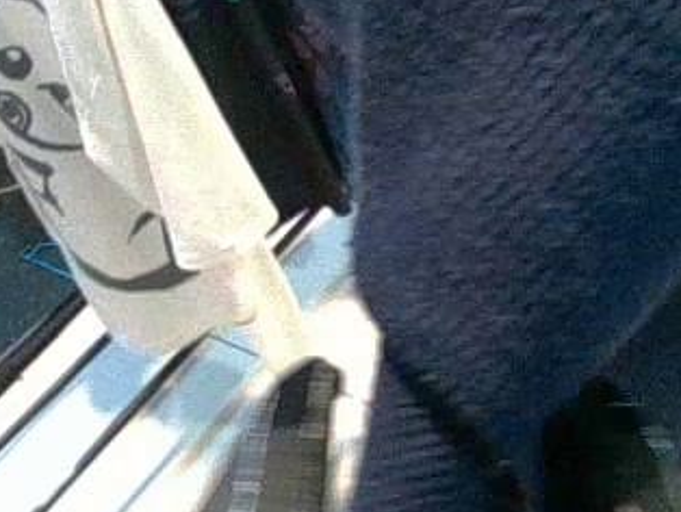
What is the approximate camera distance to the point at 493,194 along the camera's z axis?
0.07 m

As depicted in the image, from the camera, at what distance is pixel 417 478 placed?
0.240 ft

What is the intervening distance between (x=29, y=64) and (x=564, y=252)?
73.2 centimetres

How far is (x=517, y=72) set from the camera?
0.232 feet

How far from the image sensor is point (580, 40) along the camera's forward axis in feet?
0.23

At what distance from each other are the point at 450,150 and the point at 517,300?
0.01 meters

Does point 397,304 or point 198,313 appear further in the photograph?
point 198,313

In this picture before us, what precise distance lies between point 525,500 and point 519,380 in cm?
1.2

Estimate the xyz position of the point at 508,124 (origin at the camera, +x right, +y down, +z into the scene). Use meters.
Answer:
(0.013, -0.011, 0.071)

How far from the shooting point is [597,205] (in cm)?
6.9

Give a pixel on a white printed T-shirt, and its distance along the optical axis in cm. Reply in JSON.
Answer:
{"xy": [27, 74], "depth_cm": 73.8}

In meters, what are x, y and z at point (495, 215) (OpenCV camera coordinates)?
(0.012, -0.003, 0.071)

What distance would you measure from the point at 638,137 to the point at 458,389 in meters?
0.03

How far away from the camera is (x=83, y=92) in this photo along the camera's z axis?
672 mm

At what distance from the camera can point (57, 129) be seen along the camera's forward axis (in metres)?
0.77

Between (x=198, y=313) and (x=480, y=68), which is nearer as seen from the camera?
(x=480, y=68)

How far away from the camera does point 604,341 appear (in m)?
0.07
